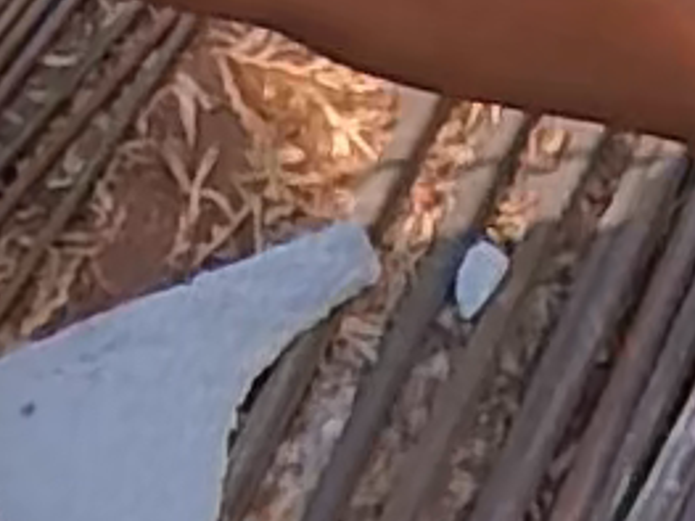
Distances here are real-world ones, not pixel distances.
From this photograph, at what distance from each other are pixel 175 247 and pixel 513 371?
15.0 cm

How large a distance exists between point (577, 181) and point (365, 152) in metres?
0.090

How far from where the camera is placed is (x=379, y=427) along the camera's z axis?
2.050 feet

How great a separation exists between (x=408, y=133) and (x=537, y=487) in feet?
0.532

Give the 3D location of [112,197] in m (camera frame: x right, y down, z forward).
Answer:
(-0.102, -0.028, 0.672)

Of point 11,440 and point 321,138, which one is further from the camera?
point 321,138

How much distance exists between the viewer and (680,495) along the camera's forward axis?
1.900 ft

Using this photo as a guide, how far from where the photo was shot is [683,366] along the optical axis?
2.026ft

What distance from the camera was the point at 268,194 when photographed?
2.187 feet

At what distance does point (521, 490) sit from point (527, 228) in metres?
0.109

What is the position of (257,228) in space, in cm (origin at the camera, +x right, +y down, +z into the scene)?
(-3.8, -1.3, 66.1)

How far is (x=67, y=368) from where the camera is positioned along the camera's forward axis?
0.601 metres

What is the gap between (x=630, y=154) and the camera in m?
0.663

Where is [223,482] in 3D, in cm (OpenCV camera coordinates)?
(-4.7, 8.5, 59.4)

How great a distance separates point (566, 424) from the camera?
62.4 centimetres

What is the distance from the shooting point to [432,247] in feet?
2.133

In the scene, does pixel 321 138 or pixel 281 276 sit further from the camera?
pixel 321 138

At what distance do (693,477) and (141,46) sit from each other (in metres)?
0.305

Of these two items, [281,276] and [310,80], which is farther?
[310,80]

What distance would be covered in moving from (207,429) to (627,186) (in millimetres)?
203

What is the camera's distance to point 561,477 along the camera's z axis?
2.014 feet
